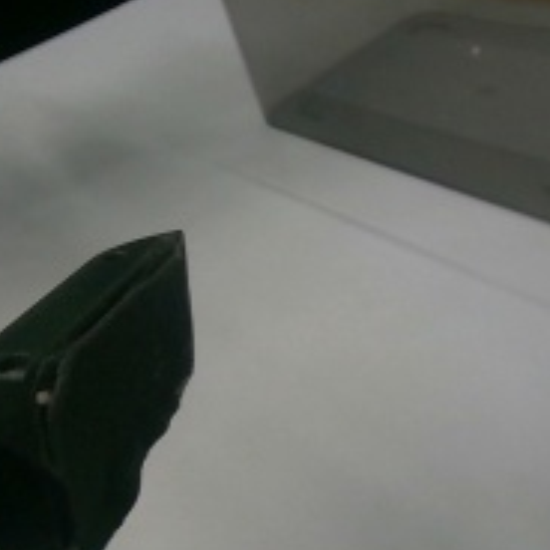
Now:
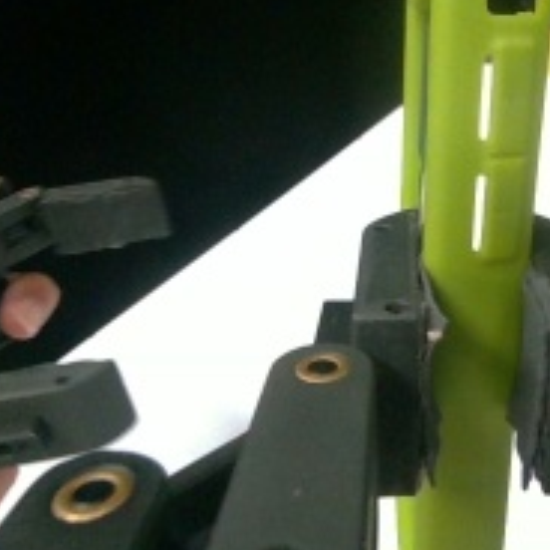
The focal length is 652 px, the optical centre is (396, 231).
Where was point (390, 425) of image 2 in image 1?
on the gripper
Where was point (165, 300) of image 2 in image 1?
out of view
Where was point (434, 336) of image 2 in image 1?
on the gripper
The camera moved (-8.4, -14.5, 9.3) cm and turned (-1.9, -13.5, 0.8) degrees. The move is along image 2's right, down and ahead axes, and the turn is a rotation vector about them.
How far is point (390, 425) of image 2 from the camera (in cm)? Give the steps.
Same point in image 1: it moves with the camera, so can't triangulate
Depth by eye ≈ 7.6 cm
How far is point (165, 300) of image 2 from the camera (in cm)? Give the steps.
Same point in image 1: out of view, so can't triangulate
Depth by eye ≈ 45.7 cm
